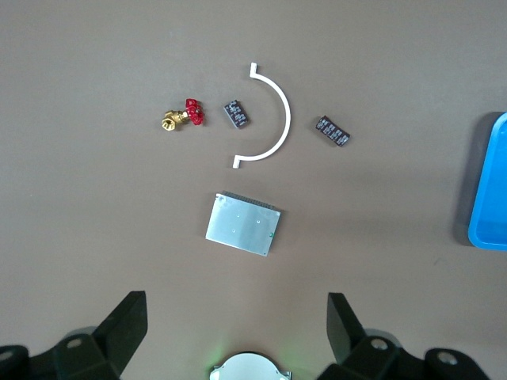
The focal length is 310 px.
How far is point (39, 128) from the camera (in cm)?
63.3
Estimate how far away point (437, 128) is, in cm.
58.0
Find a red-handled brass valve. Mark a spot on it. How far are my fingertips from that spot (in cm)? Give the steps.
Where the fingertips would meet: pixel (236, 309), depth ≈ 16.4 cm
Red-handled brass valve: pixel (194, 114), depth ≈ 56.5 cm
Ahead = object depth − fingertip depth = 56.5 − 16.4 = 40.1 cm
Right of the fingertips ≈ -10.3 cm
Down from the fingertips ≈ -20.8 cm
Straight-line distance = √(ahead² + right² + down²) = √(40.1² + (-10.3)² + (-20.8)²) = 46.3 cm
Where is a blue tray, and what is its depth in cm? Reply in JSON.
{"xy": [488, 222], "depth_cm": 60.9}
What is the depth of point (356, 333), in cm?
11.5
